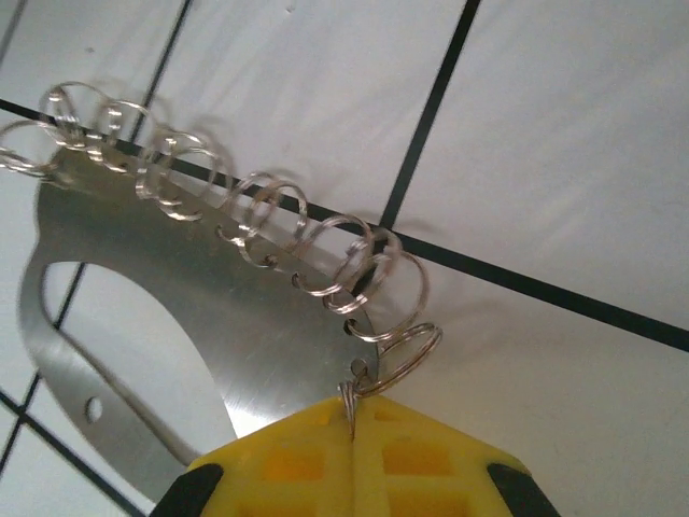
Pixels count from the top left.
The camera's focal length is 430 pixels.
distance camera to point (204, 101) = 13.8 cm.
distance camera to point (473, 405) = 9.3 cm.
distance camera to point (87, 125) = 15.8 cm.
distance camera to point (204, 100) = 13.8 cm.
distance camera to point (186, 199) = 13.1 cm.
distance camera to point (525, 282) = 9.4 cm.
